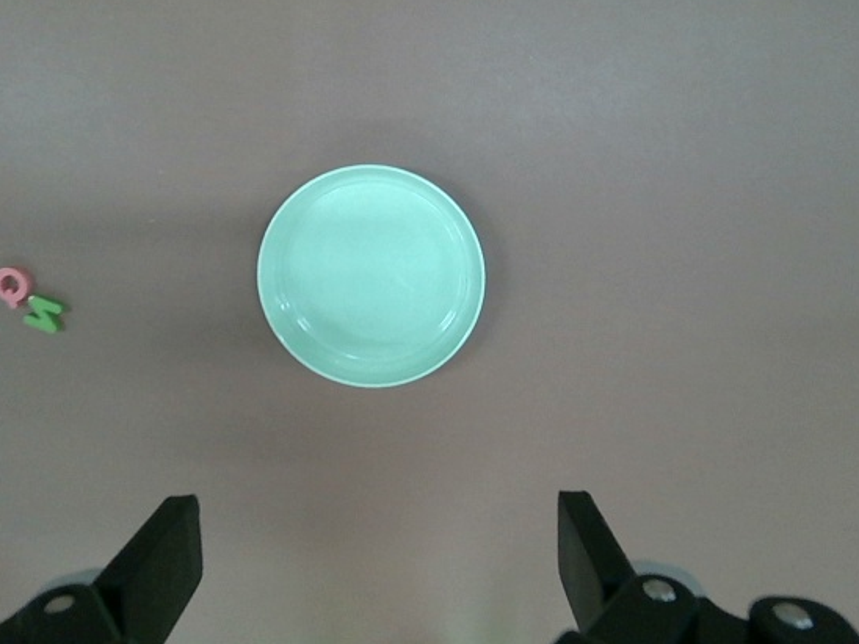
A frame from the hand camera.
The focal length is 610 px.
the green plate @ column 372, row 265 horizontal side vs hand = left
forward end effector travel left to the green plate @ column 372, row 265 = 39 centimeters
